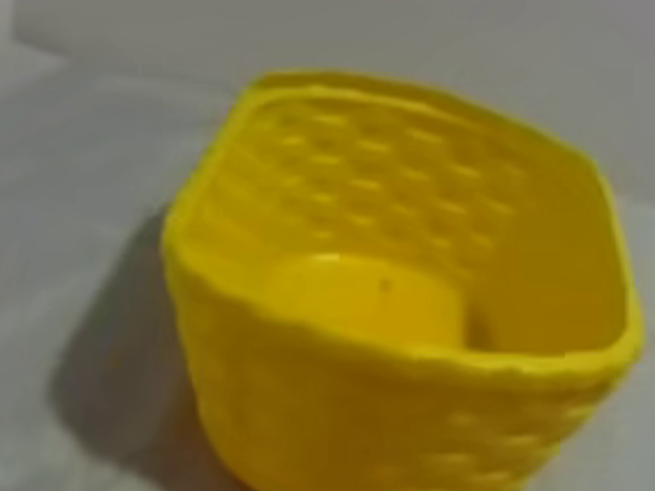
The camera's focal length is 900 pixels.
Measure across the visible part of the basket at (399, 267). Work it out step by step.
Actual size ~ 18.2 cm
Edges: (177, 202), (591, 409)
Size in the image = sqrt((591 - 177)**2 + (409 - 202)**2) = 463 px
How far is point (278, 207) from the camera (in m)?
0.496
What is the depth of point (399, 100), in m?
0.478
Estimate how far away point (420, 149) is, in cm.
49.3
